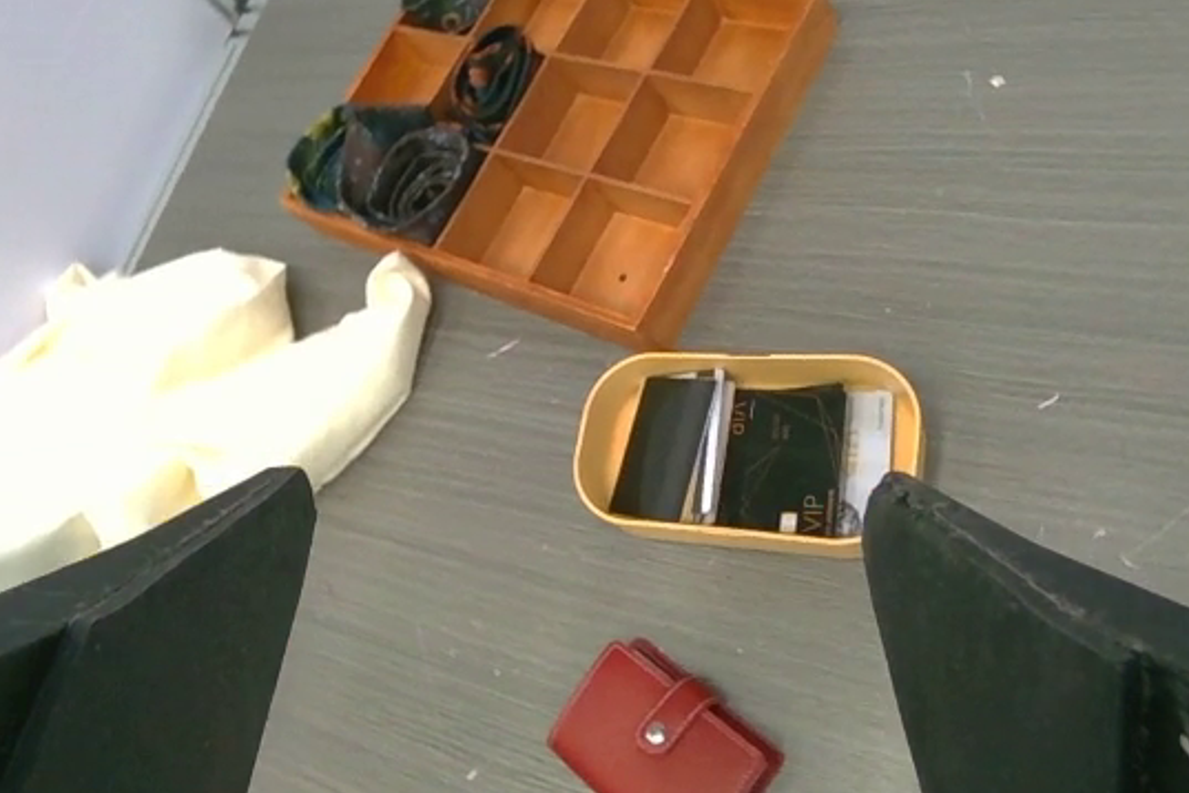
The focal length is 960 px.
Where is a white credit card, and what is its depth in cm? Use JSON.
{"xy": [869, 402], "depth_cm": 52.3}
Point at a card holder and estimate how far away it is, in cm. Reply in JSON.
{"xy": [647, 738], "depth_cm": 48.8}
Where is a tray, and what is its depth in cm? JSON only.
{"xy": [594, 220], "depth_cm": 64.8}
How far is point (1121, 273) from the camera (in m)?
0.51
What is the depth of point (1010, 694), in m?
0.10
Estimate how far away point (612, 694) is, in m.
0.51
